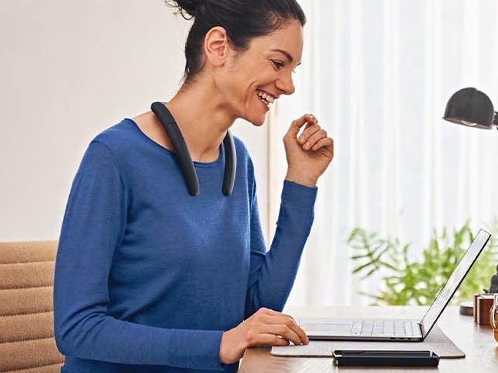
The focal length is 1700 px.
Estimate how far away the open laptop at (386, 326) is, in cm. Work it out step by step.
Edge pixels: (304, 331), (490, 236)
True size parallel to the image plane ≈ 36.0 cm
Size in pixels = √((490 - 304)² + (331 - 236)²) = 209 px
Distance from the camera = focal length × true size / size in pixels = 1700 × 36.0 / 209 = 292.8 cm
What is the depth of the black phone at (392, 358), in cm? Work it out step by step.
Edge pixels: (333, 358), (439, 358)
True size parallel to the image plane ≈ 16.1 cm
Size in pixels = 439 - 333 = 106 px
Distance from the camera = focal length × true size / size in pixels = 1700 × 16.1 / 106 = 258.2 cm
